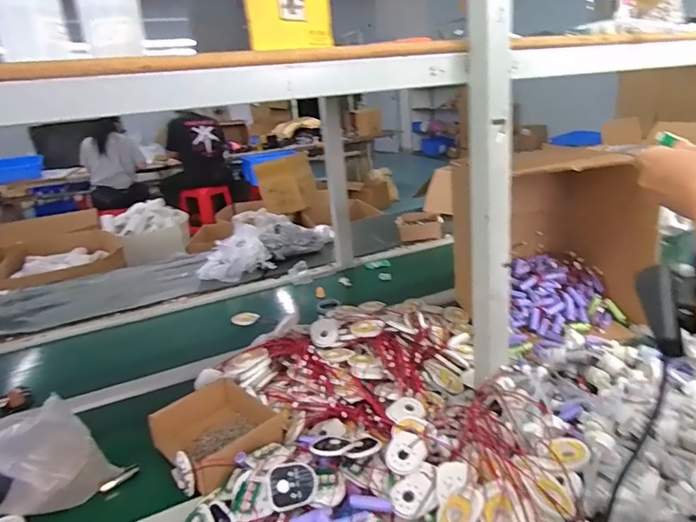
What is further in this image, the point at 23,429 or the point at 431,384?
the point at 431,384

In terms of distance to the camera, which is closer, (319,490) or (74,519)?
(319,490)

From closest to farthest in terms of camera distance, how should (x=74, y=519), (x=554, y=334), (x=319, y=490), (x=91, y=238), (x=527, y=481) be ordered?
(x=527, y=481), (x=319, y=490), (x=74, y=519), (x=554, y=334), (x=91, y=238)

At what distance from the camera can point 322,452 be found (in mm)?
630

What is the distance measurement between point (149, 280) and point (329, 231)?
0.583 m

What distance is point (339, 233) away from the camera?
1333mm

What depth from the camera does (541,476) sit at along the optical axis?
1.728 feet

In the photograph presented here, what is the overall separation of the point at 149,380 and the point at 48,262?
6.494 ft

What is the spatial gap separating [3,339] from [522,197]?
1.290m

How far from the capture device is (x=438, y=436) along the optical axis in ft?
2.127

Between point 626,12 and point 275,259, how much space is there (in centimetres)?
107.4

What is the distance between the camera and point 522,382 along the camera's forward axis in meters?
0.714

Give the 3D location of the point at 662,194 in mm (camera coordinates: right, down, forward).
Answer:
(287, -61, 407)

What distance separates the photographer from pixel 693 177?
377mm

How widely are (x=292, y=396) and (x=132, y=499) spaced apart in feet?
0.858

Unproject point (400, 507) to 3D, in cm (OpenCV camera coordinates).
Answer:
(6.3, 28.6, 56.6)

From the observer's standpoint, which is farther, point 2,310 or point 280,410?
point 2,310

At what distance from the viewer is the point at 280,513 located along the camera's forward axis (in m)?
0.556

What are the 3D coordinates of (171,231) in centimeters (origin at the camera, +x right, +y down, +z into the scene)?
(-103.4, -18.2, 276.1)

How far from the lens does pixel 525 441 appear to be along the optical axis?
0.598 meters

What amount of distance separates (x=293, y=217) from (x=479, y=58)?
2031 millimetres

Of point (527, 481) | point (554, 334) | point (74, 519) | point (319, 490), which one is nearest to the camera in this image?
point (527, 481)

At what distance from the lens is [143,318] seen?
1263mm
